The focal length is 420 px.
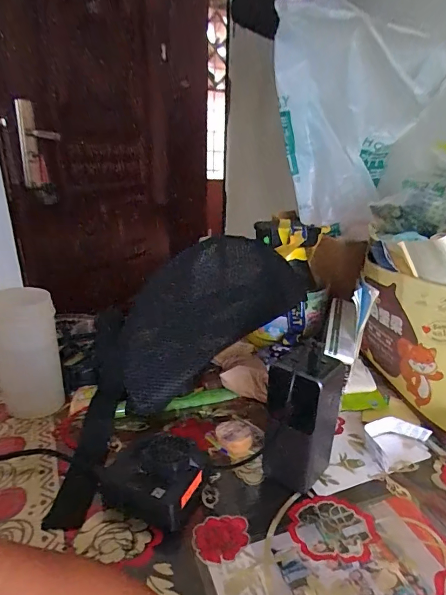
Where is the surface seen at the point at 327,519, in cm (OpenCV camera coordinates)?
(9.4, 20.1, 35.1)

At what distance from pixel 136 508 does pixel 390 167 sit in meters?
0.68

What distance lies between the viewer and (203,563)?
0.31m

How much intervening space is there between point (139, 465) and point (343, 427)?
0.24 m

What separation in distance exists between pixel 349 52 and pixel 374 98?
8.1cm

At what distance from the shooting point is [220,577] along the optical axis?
30.1 cm

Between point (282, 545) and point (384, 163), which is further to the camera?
point (384, 163)

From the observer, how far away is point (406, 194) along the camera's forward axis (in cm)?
50.0

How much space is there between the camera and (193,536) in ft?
1.10

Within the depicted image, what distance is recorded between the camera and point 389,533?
13.16 inches

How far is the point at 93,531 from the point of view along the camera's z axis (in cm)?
34.0

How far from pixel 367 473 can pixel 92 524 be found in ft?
0.88

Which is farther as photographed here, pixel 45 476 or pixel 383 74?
pixel 383 74

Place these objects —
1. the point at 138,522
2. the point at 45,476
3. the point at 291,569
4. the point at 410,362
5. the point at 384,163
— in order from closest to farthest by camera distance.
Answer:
the point at 291,569 → the point at 138,522 → the point at 45,476 → the point at 410,362 → the point at 384,163

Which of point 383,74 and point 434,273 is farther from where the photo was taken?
point 383,74

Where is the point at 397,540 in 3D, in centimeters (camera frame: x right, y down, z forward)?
(15.0, 20.9, 32.8)

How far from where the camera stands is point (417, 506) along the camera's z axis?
36.1 centimetres

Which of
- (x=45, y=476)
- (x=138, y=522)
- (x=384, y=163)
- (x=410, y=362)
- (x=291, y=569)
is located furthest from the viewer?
(x=384, y=163)

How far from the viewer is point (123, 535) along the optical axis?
336 millimetres

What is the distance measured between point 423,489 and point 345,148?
52.6 cm

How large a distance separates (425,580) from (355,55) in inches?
25.76

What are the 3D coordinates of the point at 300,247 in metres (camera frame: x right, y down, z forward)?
(0.114, -0.069, 0.614)

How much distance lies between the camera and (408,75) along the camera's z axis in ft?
2.13
